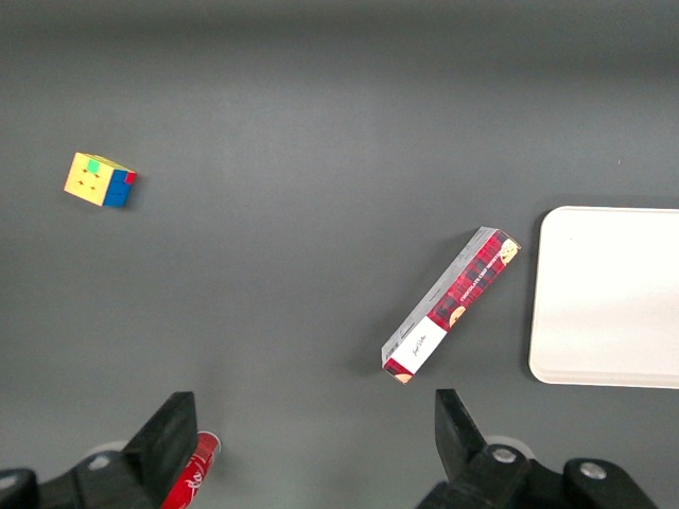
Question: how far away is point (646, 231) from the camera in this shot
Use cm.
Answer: About 59.0 centimeters

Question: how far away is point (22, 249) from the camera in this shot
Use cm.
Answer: About 62.7 centimeters

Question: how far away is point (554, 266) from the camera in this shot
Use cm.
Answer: About 60.3 centimeters

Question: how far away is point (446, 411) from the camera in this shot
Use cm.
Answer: About 12.9 centimeters

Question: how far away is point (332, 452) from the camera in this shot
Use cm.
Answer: About 65.1 centimeters

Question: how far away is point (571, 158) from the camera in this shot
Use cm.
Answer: About 58.0 centimeters

